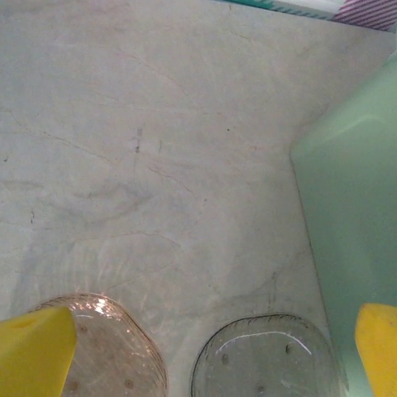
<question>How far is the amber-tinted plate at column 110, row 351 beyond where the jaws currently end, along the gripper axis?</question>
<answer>12.7 cm forward.</answer>
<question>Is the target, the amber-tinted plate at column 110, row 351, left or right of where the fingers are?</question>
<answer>Easy: left.</answer>
